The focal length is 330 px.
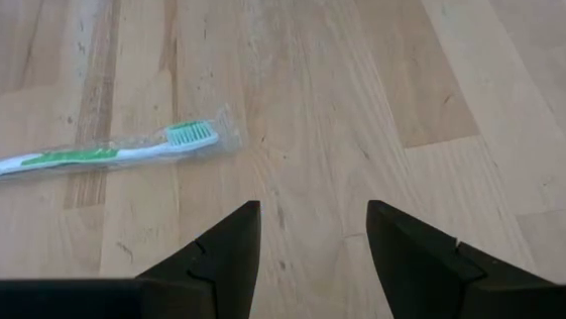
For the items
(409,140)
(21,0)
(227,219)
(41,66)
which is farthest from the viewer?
(21,0)

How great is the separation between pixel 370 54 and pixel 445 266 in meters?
0.192

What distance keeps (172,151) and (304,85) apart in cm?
9.8

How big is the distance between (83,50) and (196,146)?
0.449 ft

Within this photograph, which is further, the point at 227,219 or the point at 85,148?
the point at 85,148

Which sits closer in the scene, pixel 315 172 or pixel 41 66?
pixel 315 172

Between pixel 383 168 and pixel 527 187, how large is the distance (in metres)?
0.080

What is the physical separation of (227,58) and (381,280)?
19.3cm

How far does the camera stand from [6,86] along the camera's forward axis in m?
0.246

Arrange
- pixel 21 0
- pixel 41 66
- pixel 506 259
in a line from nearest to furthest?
pixel 506 259 → pixel 41 66 → pixel 21 0

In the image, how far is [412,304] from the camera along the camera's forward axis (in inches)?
3.04

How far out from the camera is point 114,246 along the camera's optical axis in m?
0.191

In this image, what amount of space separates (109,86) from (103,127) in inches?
1.37

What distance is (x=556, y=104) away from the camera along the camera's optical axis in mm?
201

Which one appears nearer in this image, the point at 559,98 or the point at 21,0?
the point at 559,98

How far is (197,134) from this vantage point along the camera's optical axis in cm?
20.7

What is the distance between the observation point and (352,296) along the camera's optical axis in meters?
0.170

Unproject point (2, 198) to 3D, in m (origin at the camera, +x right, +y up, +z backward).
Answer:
(-0.183, -0.025, -0.210)

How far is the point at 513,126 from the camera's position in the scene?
19.8cm

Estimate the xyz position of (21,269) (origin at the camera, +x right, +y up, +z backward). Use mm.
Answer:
(-155, -65, -191)

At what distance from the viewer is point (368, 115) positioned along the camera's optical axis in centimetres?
21.0

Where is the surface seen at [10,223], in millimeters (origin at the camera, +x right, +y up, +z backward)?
(-172, -40, -203)

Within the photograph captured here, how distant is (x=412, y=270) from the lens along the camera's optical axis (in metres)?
0.076
